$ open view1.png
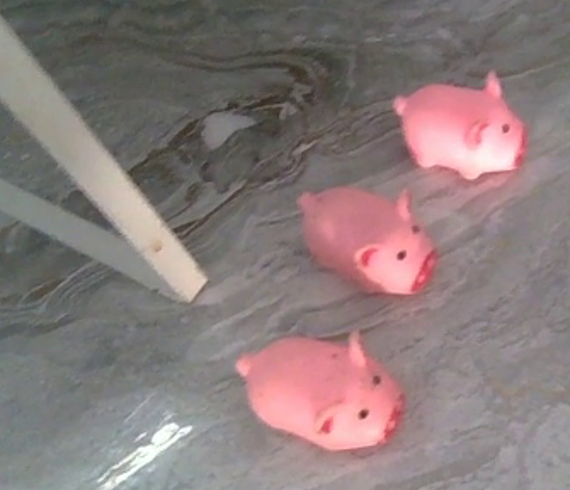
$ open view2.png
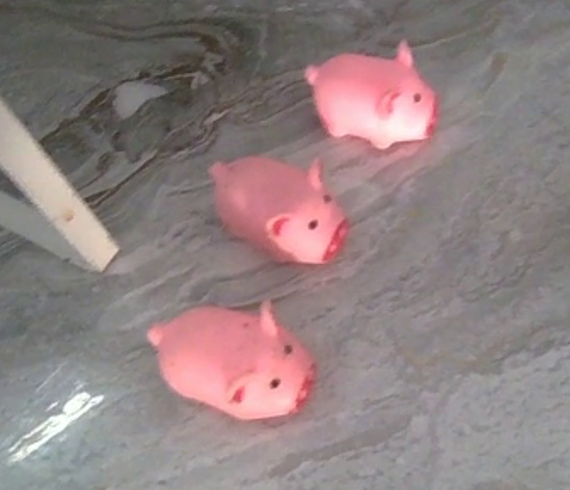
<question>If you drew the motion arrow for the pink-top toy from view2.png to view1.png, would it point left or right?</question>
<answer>Right.</answer>
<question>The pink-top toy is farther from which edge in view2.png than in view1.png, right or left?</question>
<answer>Right.</answer>
